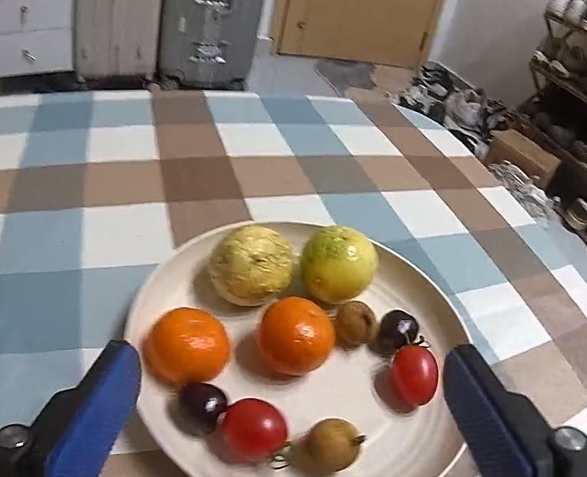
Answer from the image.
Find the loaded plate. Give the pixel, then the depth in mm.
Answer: (x=434, y=465), 219 mm
